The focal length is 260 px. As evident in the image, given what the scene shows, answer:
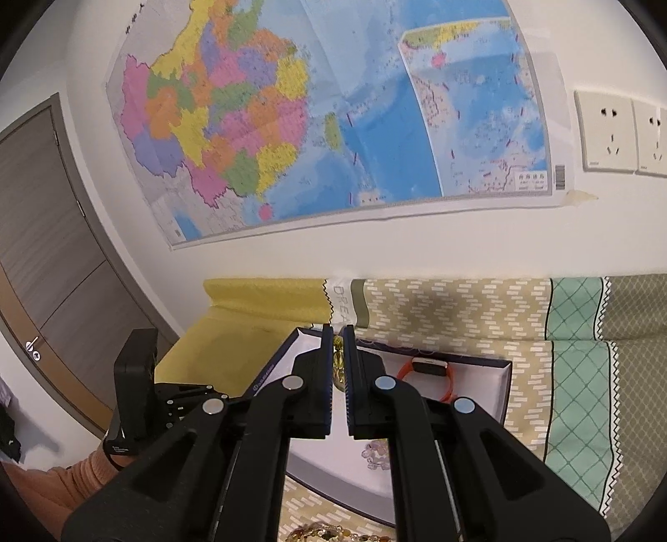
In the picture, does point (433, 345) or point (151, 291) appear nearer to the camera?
point (433, 345)

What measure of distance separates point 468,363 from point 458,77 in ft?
0.967

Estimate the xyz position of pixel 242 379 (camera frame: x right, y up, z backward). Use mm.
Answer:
(-148, -176, -359)

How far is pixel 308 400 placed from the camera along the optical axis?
7.4 centimetres

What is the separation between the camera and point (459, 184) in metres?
0.249

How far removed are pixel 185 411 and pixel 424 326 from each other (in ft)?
1.082

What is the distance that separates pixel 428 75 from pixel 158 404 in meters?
0.430

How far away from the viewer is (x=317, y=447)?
0.771 ft

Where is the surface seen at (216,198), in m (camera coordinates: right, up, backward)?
(-0.233, 0.135, -0.448)

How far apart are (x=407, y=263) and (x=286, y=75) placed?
0.971 feet

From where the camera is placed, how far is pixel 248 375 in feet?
1.201

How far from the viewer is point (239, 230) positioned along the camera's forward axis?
0.474 metres

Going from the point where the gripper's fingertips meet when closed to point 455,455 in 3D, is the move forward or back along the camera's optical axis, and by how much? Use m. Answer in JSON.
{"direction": "back", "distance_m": 0.077}

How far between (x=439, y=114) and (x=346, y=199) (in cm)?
16.2

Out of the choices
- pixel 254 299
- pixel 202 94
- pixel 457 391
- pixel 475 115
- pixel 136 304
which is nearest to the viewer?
pixel 475 115

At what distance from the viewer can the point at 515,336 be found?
0.898ft

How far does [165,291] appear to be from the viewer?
3.527 feet

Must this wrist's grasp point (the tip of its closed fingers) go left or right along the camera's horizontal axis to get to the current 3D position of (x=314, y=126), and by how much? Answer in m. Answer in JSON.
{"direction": "left", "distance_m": 0.028}

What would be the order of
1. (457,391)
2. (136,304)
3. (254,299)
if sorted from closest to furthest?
1. (457,391)
2. (254,299)
3. (136,304)

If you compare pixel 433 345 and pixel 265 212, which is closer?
pixel 433 345

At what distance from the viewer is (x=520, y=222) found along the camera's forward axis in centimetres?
23.6

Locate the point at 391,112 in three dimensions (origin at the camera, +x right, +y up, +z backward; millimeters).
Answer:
(59, 166, -232)

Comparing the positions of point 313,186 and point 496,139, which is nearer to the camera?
point 496,139

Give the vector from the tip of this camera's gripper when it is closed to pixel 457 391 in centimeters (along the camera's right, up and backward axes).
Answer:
(13.0, -9.6, -10.2)

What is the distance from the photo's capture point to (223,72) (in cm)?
26.5

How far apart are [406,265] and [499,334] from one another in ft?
0.542

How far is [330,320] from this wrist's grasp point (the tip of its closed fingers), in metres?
0.315
